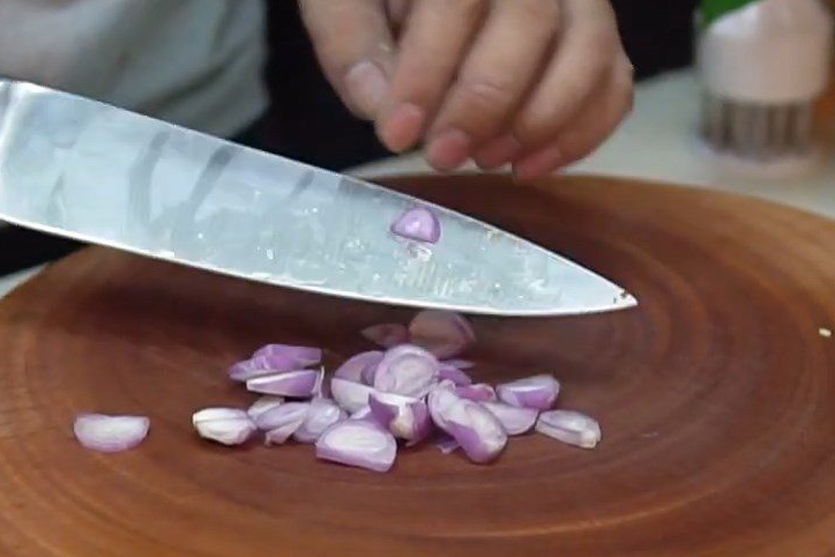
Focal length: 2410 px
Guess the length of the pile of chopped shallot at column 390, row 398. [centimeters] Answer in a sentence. From one end to the other, the pile of chopped shallot at column 390, row 398 is roughly 12.0 centimeters.
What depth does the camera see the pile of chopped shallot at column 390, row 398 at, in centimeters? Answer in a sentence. Relative to the camera, the pile of chopped shallot at column 390, row 398 sits at a depth of 72.3 centimeters.
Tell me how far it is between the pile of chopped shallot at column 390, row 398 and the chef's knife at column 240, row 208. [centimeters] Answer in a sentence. Taking depth into account, the pile of chopped shallot at column 390, row 398 and the chef's knife at column 240, row 208 are 8.7 centimeters apart.
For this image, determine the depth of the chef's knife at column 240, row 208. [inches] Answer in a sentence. The camera is separated from the chef's knife at column 240, row 208 by 30.1 inches.
